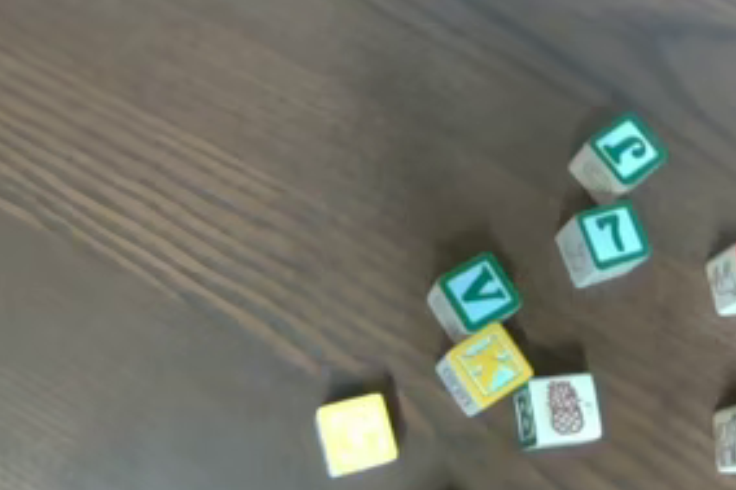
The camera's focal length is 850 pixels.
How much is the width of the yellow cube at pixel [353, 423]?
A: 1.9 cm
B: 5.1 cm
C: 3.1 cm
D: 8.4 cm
C

